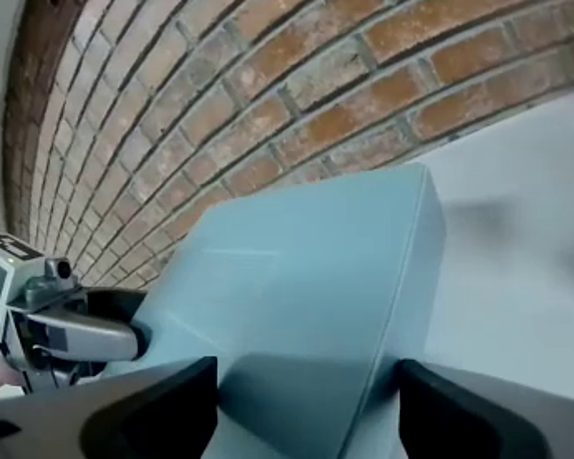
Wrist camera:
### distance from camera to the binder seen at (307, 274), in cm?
10.3

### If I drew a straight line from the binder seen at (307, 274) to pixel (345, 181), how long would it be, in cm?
5.2

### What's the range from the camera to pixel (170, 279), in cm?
15.8

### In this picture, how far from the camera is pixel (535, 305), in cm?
10.8

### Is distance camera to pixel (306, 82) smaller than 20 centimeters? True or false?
False

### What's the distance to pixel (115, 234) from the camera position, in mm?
672

